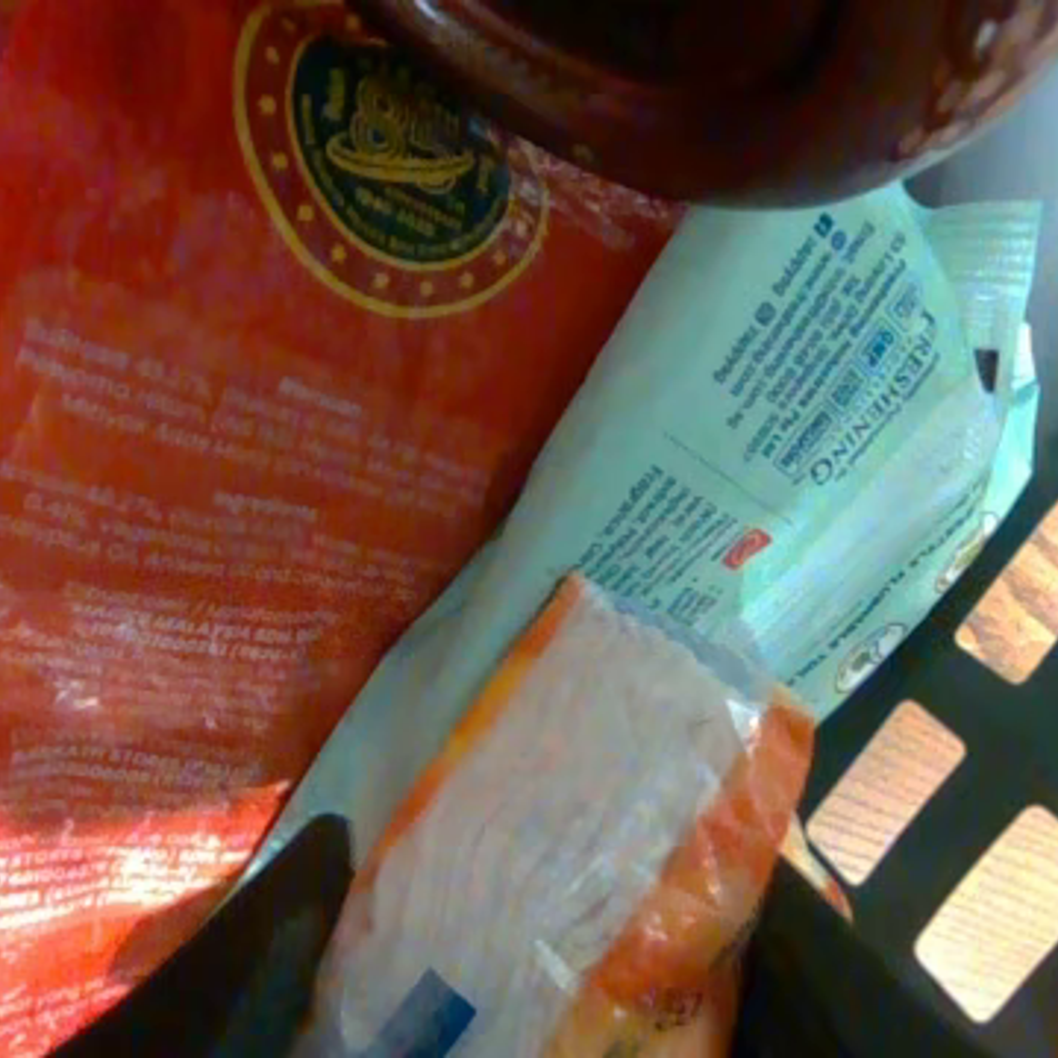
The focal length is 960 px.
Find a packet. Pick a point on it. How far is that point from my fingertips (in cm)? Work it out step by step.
Where the fingertips would meet: at (506, 867), depth ≈ 9.5 cm
Packet: at (556, 891), depth ≈ 7.1 cm
Forward = object depth − fingertip depth = 7.1 − 9.5 = -2.4 cm
Right of the fingertips ≈ 0.4 cm
Down from the fingertips ≈ -0.7 cm
Distance = √(forward² + right² + down²) = √((-2.4)² + 0.4² + (-0.7)²) = 2.5 cm
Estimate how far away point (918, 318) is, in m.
0.095
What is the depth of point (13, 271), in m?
0.063
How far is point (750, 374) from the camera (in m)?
0.088
